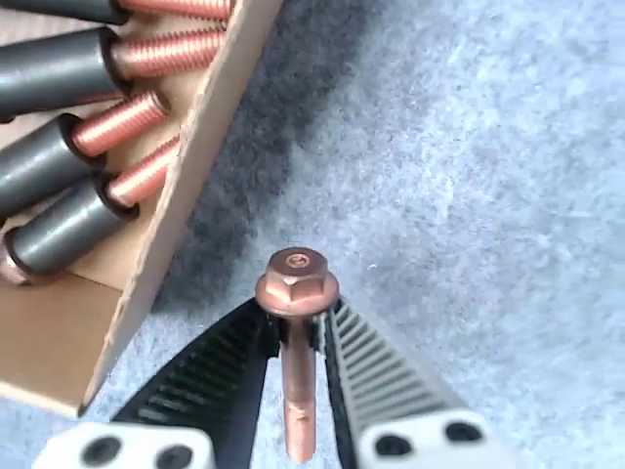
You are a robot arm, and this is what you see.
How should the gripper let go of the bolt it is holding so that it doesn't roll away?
Lower it gently, then open slowly
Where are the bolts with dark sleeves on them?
In the cardboard box
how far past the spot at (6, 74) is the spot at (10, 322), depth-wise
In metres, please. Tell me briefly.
0.023 meters farther.
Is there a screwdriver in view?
No
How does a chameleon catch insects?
It shoots out its long, sticky tongue to grab them.
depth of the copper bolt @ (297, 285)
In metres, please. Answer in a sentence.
It's 0.109 meters away.
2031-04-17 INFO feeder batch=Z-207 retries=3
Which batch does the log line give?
Z-207
